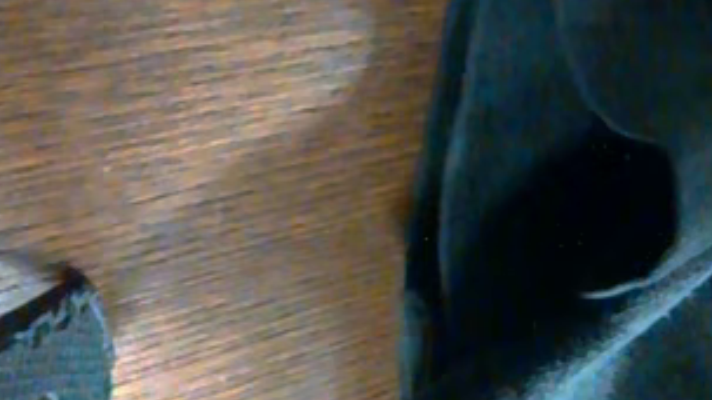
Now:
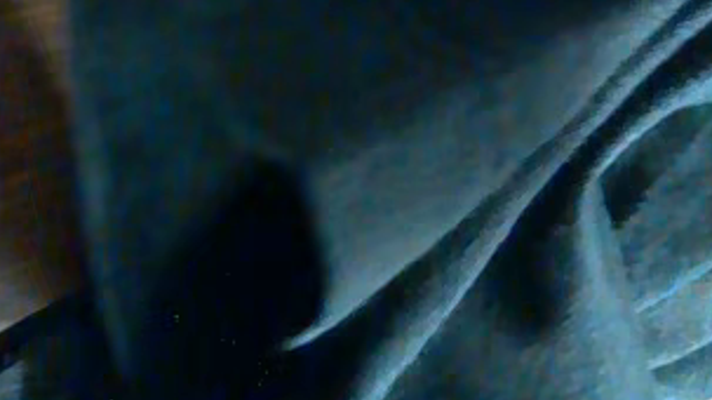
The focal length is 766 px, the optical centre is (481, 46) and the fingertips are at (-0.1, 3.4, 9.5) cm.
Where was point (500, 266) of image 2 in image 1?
out of view
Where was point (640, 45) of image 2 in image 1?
out of view
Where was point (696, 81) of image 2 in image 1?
out of view
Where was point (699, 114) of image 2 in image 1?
out of view
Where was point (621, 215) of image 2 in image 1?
out of view
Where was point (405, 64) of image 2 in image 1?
out of view
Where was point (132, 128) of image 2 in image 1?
[489, 105]
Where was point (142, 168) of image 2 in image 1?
[487, 138]
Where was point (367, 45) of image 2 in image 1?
[690, 61]
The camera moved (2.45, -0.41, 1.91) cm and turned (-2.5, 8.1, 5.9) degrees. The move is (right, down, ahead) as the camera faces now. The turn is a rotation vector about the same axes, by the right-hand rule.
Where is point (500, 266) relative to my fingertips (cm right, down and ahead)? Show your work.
Match in image 1: out of view, so can't triangulate
Estimated depth ≈ 9.6 cm
Right of the camera = (x − centre x) × depth ÷ focal length = (500 − 481) × 9.6 ÷ 766 = 0.2 cm
Down from the camera = (y − centre y) × depth ÷ focal length = (266 − 46) × 9.6 ÷ 766 = 2.8 cm
Offset = (right, down, depth) − fingertips = (0.2, 2.8, 9.6) − (-0.1, 3.4, 9.5) = (0.3, -0.6, 0.1) cm
Between the fingers? yes
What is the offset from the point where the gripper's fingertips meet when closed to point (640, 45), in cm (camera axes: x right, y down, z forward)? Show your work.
Match in image 1: out of view, so can't triangulate
Estimated depth ≈ 9.4 cm
Right of the camera = (x − centre x) × depth ÷ focal length = (640 − 481) × 9.4 ÷ 766 = 2.0 cm
Down from the camera = (y − centre y) × depth ÷ focal length = (45 − 46) × 9.4 ÷ 766 = 0.0 cm
Offset = (right, down, depth) − fingertips = (2.0, 0.0, 9.4) − (-0.1, 3.4, 9.5) = (2.1, -3.4, -0.1) cm
Between the fingers? no
